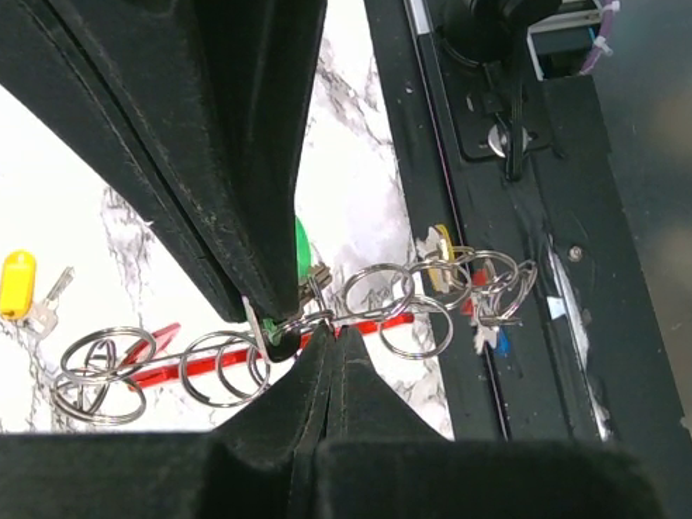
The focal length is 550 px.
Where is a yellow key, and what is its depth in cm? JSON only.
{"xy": [18, 269], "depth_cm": 38.1}
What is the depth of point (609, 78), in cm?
42.8
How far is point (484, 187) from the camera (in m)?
0.411
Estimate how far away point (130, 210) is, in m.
0.396
